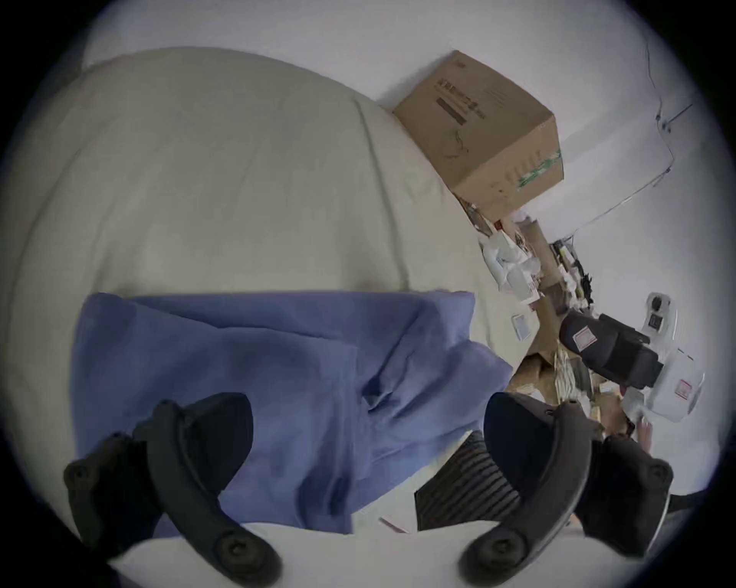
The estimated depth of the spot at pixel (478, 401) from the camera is 8.1 inches.
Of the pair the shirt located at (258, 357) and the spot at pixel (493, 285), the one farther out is the spot at pixel (493, 285).
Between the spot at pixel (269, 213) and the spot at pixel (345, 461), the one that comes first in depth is the spot at pixel (345, 461).
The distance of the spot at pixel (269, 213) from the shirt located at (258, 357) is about 5.5 inches.
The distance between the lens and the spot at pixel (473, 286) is 17.0 inches.
